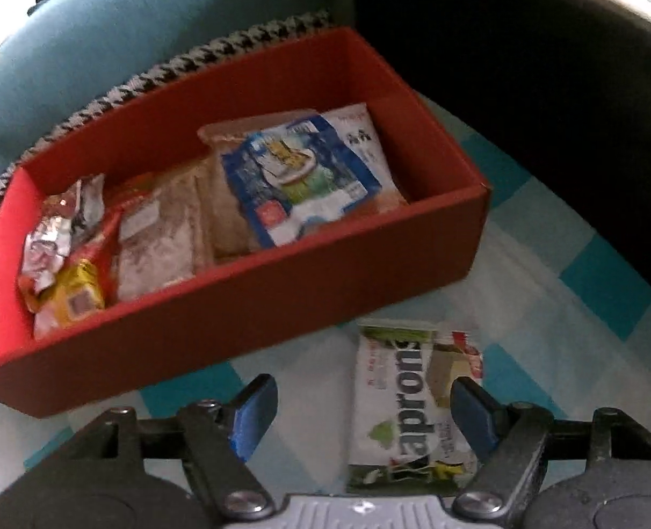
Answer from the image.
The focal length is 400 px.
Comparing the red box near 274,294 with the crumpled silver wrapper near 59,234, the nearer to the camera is the red box.
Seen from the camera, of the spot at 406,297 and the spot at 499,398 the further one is the spot at 406,297.
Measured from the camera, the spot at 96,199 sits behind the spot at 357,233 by 10.2 cm.
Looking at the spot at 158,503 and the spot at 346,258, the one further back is the spot at 346,258.
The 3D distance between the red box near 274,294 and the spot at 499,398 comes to 11.0 cm.
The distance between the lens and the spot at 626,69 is 12.3 cm.
